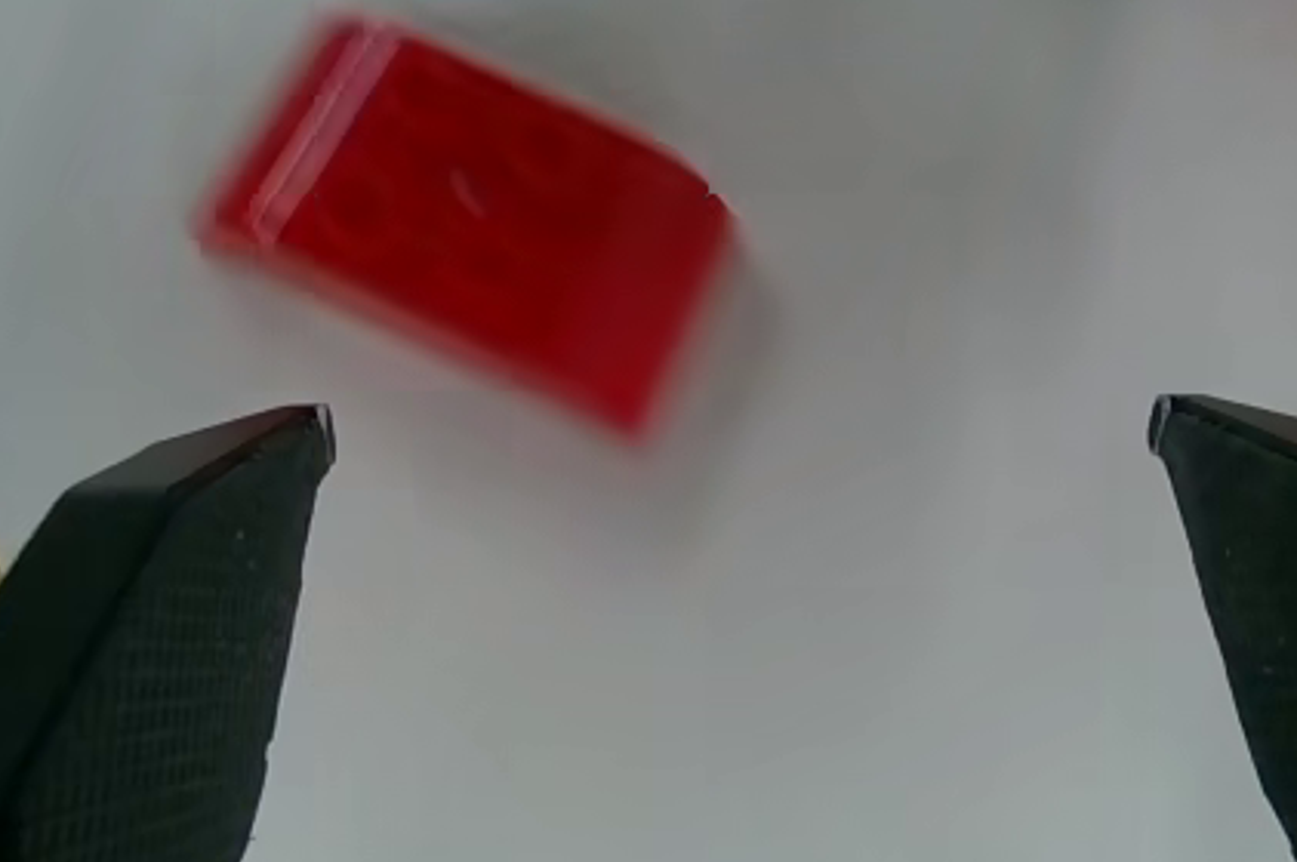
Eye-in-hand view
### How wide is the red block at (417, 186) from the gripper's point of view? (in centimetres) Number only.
3

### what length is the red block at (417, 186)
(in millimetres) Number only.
61

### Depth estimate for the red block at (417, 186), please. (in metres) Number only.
0.15

